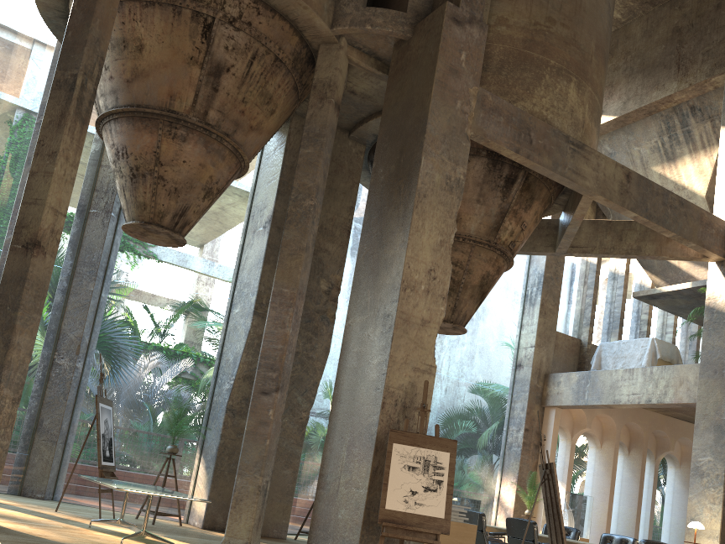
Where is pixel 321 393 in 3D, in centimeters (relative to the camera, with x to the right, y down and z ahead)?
(-269, 799, 4808)

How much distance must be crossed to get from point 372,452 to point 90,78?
4.88 meters

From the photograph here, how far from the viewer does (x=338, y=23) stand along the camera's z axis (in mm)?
9492

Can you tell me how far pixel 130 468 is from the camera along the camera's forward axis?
3851 cm

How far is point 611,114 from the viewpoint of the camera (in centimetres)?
1607

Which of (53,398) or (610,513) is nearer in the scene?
(53,398)

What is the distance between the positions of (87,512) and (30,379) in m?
32.4

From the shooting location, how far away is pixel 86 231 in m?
11.8

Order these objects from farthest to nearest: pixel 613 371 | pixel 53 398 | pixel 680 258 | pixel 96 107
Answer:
1. pixel 613 371
2. pixel 680 258
3. pixel 53 398
4. pixel 96 107

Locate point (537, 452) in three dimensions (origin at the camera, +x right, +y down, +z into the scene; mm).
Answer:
(3734, 3842, 15358)

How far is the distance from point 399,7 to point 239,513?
7.94 m

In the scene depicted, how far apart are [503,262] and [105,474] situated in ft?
21.8

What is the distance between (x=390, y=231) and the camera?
27.6 feet

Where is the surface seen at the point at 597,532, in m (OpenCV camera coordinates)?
(5.22, 5.77, 15.80)

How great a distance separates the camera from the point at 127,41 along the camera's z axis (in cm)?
909

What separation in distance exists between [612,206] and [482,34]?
3.71 m

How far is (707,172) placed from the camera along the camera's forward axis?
49.2ft

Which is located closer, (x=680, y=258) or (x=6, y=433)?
(x=6, y=433)

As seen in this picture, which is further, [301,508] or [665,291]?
[301,508]

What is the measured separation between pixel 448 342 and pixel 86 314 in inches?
1915

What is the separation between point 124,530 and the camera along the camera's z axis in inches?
326

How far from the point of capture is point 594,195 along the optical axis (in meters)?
11.1

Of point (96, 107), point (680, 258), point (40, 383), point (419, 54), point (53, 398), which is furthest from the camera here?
point (40, 383)
